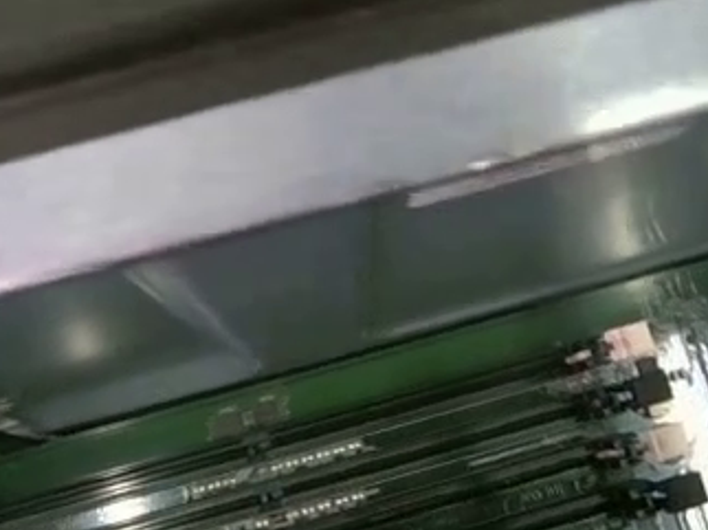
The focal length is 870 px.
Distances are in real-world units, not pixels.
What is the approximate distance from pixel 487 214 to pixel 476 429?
0.10 m

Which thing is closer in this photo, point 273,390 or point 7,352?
point 7,352

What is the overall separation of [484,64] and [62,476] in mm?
168

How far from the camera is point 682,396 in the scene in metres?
0.19

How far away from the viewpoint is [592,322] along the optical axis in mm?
192

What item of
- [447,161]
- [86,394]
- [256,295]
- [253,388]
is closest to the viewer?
[447,161]

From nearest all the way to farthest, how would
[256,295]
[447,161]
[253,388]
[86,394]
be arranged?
[447,161] < [256,295] < [86,394] < [253,388]

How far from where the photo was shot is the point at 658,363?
0.17 m

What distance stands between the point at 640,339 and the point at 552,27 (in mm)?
141

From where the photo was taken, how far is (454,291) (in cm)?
15.3

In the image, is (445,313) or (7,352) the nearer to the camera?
(7,352)

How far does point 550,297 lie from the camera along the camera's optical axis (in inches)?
7.58

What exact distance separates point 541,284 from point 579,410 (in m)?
0.03

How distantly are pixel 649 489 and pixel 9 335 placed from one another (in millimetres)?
126

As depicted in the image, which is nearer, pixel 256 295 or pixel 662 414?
pixel 256 295

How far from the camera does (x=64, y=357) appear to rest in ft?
0.43

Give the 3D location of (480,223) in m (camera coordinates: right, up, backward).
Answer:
(0.015, 0.005, -0.106)

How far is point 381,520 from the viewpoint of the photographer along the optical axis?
184mm

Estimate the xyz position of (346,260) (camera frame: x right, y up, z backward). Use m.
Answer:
(-0.001, 0.001, -0.109)

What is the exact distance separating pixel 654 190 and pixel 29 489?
143 mm

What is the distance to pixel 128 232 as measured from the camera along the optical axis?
43 mm

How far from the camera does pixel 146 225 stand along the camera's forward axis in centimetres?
4.3

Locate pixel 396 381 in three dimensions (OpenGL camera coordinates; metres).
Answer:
(0.009, -0.025, -0.191)
